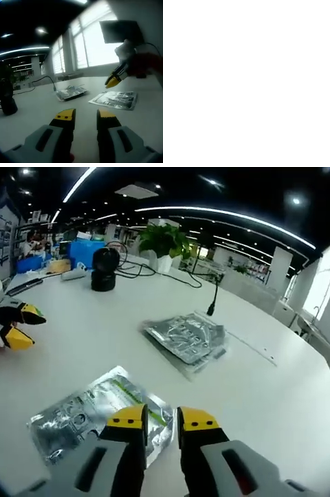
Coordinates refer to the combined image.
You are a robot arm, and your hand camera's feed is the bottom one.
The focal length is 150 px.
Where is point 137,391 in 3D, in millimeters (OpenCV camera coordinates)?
(-35, 77, 175)

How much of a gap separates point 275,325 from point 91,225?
8.078m

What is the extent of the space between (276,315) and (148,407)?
2918 millimetres

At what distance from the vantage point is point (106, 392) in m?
0.162

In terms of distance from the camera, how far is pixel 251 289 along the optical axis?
33.83 inches

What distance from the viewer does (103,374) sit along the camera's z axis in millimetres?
184

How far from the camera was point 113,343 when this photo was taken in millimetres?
239

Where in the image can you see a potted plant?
(164, 241)

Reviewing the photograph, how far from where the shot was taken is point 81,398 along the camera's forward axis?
0.142 metres

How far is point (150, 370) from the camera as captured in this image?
0.691ft

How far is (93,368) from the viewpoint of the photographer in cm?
18.8

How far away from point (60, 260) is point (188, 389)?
2.465 feet

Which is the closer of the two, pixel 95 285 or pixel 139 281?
pixel 95 285

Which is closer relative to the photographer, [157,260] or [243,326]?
[243,326]

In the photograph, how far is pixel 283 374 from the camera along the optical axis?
259 millimetres

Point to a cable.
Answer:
[213,305]

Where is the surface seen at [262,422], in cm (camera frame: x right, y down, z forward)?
(14.9, 13.9, 15.3)

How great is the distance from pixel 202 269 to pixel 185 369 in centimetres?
428.3
